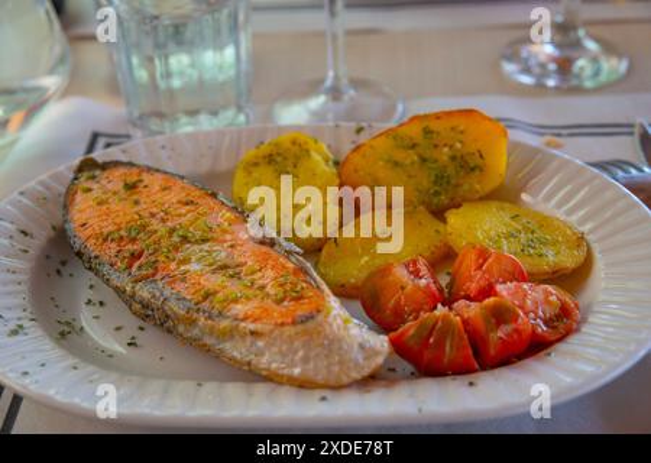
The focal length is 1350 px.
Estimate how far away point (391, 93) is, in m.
0.813
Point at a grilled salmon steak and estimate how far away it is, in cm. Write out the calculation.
Pixel: (214, 278)
Edges: (70, 185), (368, 374)
Size in pixels = sqrt((368 - 70)^2 + (374 - 185)^2) = 353 px
Actual size ≈ 14.1 cm
Distance from the camera = focal length * actual size / size in pixels = 1350 * 14.1 / 353 = 53.9 cm
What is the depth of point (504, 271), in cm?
54.8
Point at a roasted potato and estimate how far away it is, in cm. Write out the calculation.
Pixel: (433, 158)
Edges: (340, 170), (505, 151)
Size in pixels = sqrt((505 - 340)^2 + (170 - 151)^2) = 166 px
Actual size ≈ 7.7 cm
Distance from the camera = focal length * actual size / size in pixels = 1350 * 7.7 / 166 = 62.6 cm
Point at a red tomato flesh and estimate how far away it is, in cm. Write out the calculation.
Pixel: (436, 345)
Edges: (391, 333), (476, 362)
Size in pixels = sqrt((476 - 391)^2 + (362 - 333)^2) = 90 px
Actual size ≈ 3.5 cm
Distance from the camera = focal length * actual size / size in pixels = 1350 * 3.5 / 90 = 52.5 cm
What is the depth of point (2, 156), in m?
0.755
